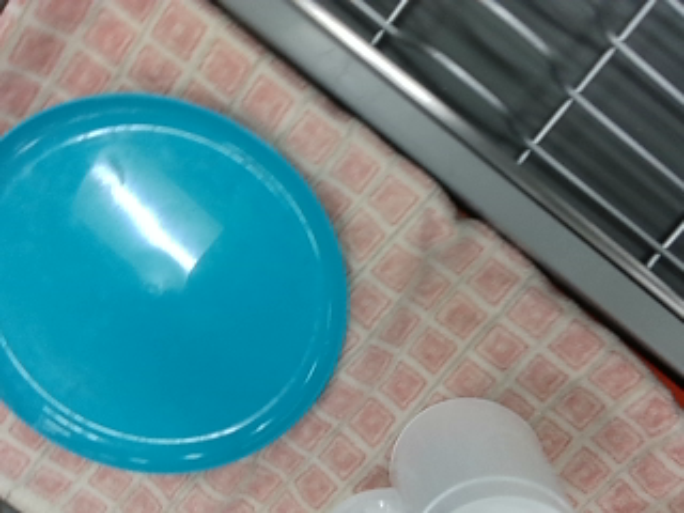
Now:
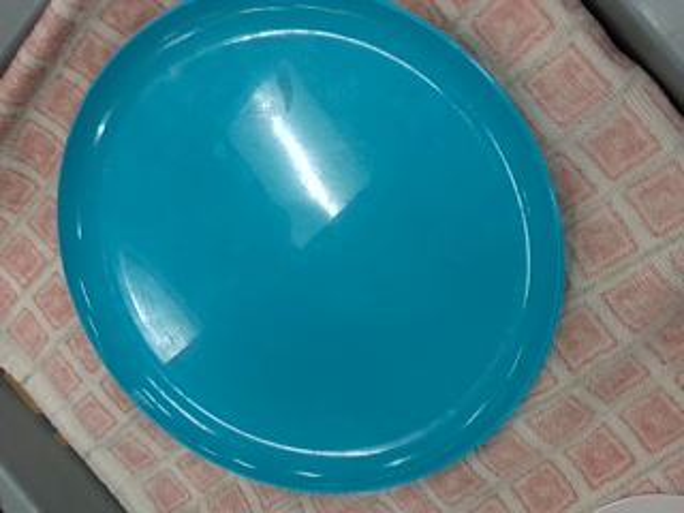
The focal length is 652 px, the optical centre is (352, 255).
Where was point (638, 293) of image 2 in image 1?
[393, 264]
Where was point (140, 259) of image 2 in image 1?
[25, 321]
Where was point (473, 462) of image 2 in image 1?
[318, 412]
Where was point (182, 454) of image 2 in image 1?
[92, 472]
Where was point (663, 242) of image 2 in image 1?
[399, 227]
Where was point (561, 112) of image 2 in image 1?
[313, 155]
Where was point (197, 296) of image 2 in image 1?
[79, 339]
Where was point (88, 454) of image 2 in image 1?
[9, 494]
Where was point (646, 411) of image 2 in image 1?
[425, 345]
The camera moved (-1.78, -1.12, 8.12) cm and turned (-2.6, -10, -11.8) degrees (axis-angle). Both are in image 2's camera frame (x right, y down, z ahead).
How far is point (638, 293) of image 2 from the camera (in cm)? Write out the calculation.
Same point in image 1: (393, 264)
Lens distortion: small
With the camera's turn undone = (393, 264) rotated by (2.6, 10, 11.8) degrees = (509, 255)
Shift in x = 509 - 638 = -129 px
Pixels from centre = 509 - 352 = 157 px
Depth = (focal length * move right - pixels from centre * move ahead) / shift = (652 * (-1.78) - 157 * 8.12) / (-129) = (-1160.56 - 1274.84) / (-129) = -2435.4 / (-129) = 18.9 cm
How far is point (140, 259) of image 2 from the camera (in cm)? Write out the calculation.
Same point in image 1: (25, 321)
Lens distortion: small
With the camera's turn undone = (25, 321) rotated by (2.6, 10, 11.8) degrees = (154, 236)
Shift in y = 236 - 259 = -23 px
Pixels from centre = 236 - 255 = -19 px
Depth = (focal length * move down - pixels from centre * move ahead) / shift = (652 * (-1.12) - (-19) * 8.12) / (-23) = (-730.24 - (-154.28)) / (-23) = -575.96 / (-23) = 25.0 cm
